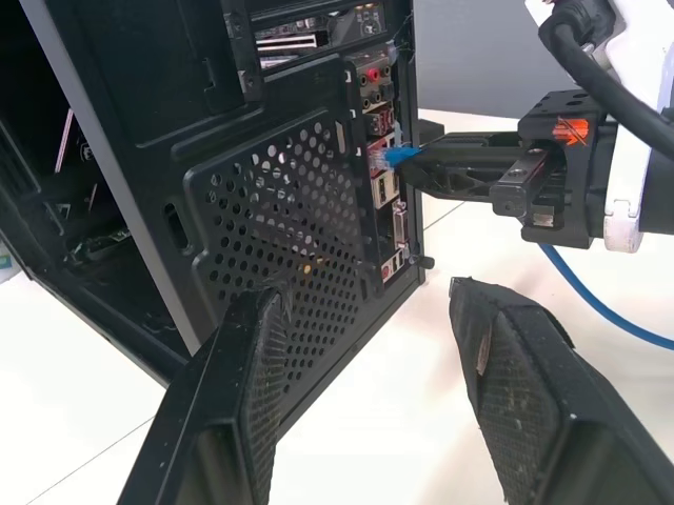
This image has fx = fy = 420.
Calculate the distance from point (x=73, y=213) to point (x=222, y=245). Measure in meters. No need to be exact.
Around 0.34m
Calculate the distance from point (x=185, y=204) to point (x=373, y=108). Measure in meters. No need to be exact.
Around 0.13m
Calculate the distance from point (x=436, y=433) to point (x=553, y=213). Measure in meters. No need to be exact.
Around 0.13m
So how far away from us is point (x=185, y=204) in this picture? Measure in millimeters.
Around 157mm
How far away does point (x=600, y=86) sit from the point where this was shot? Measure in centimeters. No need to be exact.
Around 11cm
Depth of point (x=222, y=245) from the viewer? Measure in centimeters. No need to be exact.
Around 18cm
